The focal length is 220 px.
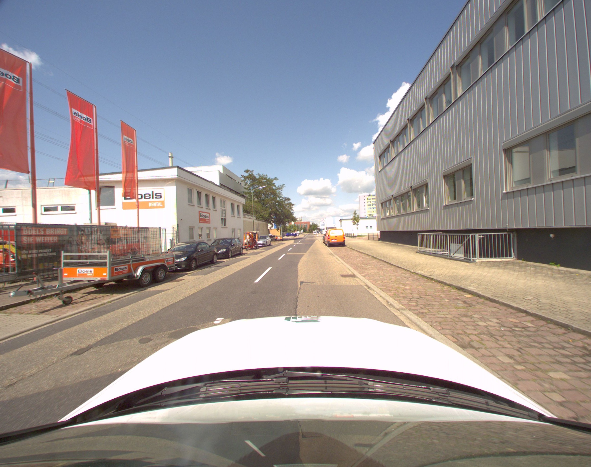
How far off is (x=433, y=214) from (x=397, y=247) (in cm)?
363

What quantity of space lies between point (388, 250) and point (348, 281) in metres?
8.86

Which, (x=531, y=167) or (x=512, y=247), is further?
(x=512, y=247)

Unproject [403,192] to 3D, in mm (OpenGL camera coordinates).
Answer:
(8042, 3078, -17193)

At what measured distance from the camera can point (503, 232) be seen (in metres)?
8.24

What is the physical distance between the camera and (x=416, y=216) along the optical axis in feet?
50.0

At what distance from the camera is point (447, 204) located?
11.7m

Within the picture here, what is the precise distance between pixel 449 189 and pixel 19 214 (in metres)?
28.5

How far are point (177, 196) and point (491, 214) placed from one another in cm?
1800

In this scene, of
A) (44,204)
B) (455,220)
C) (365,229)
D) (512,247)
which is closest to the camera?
(512,247)

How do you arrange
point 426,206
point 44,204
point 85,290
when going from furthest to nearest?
point 44,204 > point 426,206 > point 85,290

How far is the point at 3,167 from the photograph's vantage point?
24.9 feet

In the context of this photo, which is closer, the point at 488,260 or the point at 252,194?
the point at 488,260

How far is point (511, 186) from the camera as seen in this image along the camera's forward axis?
26.1 ft

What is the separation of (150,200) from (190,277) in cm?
958

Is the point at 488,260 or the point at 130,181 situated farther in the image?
the point at 130,181

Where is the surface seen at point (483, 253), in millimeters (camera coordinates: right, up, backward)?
(6789, -776, -8172)

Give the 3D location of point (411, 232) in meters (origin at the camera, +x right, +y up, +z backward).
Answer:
(8.43, 0.01, -16.65)

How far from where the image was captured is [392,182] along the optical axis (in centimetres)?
1940

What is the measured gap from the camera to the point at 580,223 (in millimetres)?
5818

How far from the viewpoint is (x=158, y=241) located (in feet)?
45.5

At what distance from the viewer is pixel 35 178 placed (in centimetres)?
818

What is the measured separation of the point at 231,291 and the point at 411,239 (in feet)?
48.3
